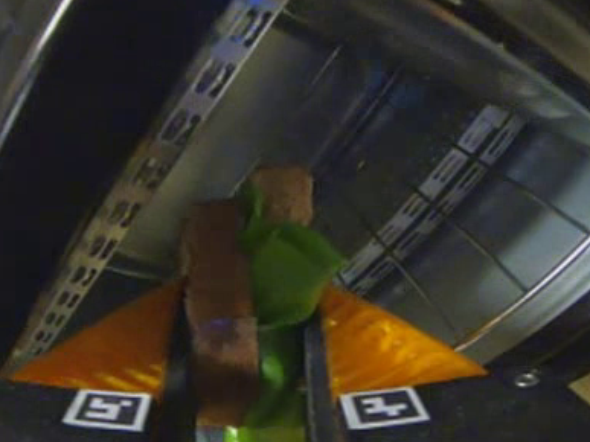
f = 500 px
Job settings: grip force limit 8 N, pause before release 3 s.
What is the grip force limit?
8 N
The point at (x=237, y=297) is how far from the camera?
4.3 in.
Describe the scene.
A gripper with two orange triangular fingers, each with a black-and-white marker by its base, is at the bottom of the view. Brown blocky pieces and something smooth and green are between the fingers. Behind them is a grey metallic space with slotted strips and thin curved wires.
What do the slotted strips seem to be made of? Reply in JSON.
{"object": "slotted strips", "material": "metal"}
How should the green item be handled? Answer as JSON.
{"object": "green item", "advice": "Grip it gently, since it looks thin and may crease or tear"}
